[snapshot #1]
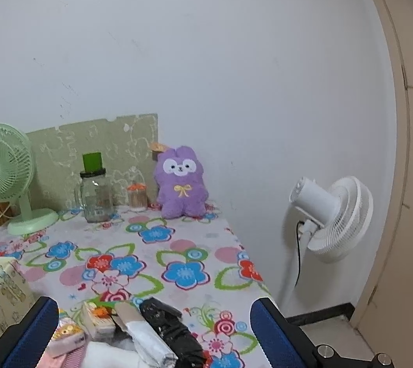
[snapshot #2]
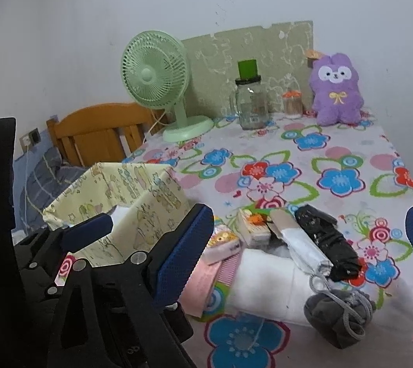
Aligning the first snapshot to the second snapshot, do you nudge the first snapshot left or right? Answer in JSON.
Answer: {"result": "right"}
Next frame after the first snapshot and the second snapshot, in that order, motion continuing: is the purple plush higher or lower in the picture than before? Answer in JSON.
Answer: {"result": "higher"}
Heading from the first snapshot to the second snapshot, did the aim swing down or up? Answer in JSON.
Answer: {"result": "down"}
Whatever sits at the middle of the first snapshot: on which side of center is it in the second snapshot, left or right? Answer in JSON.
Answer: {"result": "right"}
